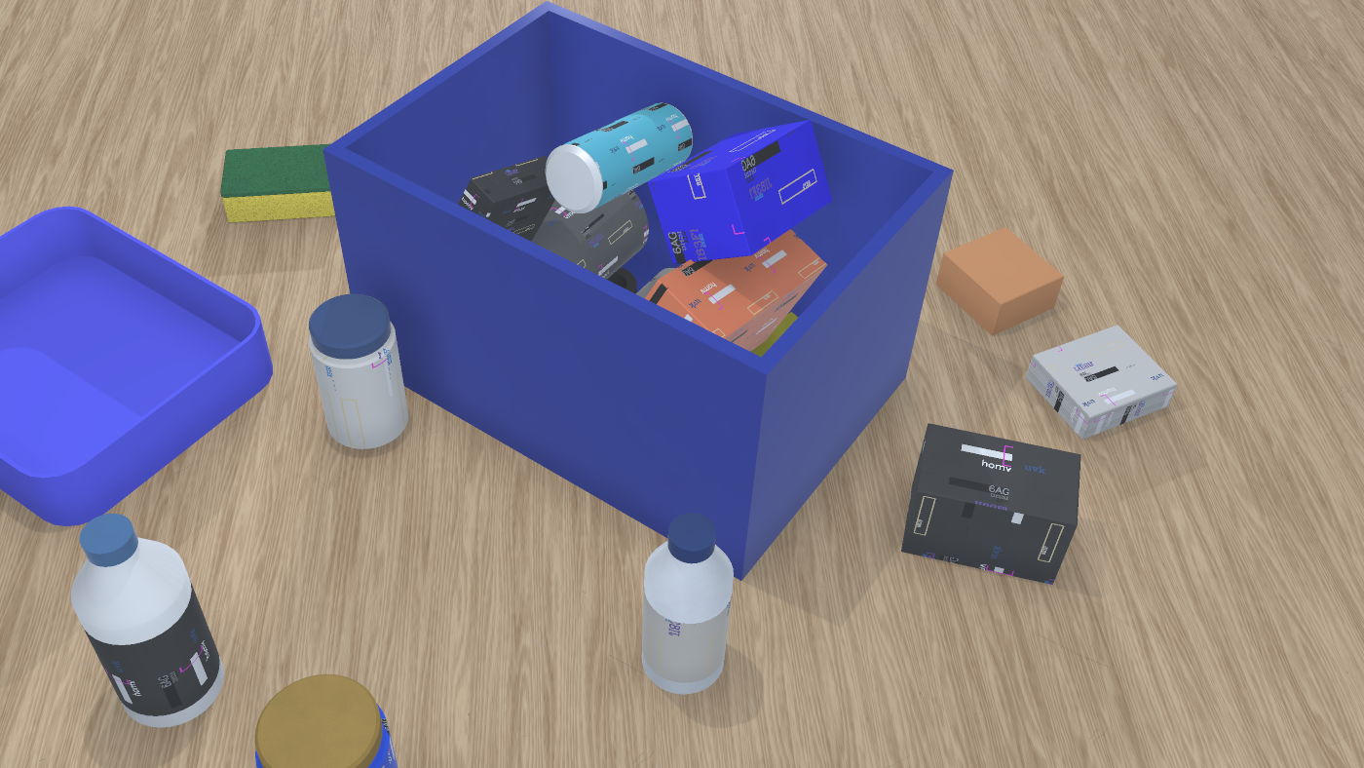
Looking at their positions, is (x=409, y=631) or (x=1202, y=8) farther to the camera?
(x=1202, y=8)

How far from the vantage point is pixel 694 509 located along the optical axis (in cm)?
97.1

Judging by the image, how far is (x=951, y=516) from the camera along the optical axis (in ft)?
3.192

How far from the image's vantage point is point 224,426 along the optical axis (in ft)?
3.531

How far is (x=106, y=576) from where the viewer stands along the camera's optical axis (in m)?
0.799

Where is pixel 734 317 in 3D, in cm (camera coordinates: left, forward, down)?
(-3.7, 95.3, -4.7)

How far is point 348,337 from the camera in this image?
38.80 inches

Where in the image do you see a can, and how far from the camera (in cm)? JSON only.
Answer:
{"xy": [618, 157], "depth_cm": 100.5}

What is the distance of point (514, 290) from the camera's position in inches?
36.91

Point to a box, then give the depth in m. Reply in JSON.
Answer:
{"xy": [999, 281], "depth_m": 1.175}

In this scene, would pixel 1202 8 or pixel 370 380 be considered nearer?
pixel 370 380

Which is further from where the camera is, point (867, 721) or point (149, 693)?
point (867, 721)

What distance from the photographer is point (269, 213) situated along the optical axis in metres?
1.245

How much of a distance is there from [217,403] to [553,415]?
279mm

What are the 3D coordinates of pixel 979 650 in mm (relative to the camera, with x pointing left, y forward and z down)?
(-213, 959, 191)

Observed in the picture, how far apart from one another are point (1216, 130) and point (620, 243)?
0.693m

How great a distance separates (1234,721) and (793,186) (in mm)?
486

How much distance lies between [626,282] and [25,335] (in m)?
0.511

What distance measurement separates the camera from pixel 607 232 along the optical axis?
3.672 feet
